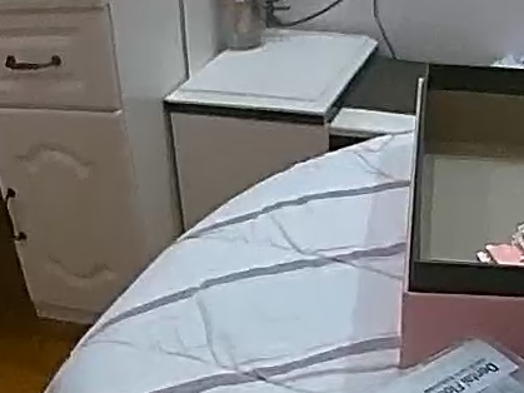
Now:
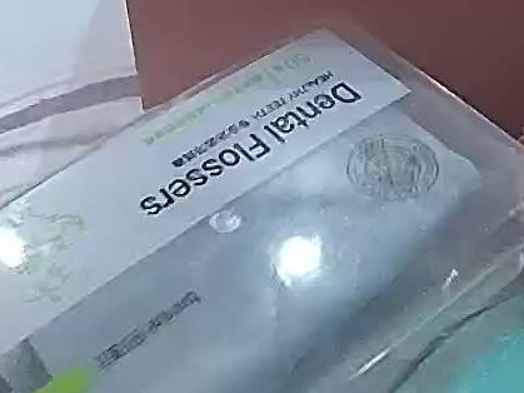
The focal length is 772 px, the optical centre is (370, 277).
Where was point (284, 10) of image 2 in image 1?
[474, 317]
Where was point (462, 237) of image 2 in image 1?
out of view
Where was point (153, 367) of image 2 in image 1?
out of view
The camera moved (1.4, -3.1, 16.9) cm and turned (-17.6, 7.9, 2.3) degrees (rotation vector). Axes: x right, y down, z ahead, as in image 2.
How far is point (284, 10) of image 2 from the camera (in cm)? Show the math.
Same point in image 1: (474, 317)
Lens distortion: too large to triangulate
Depth by eye ≈ 13.2 cm
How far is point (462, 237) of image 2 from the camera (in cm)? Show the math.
Same point in image 1: out of view, so can't triangulate
Depth by eye ≈ 11.5 cm
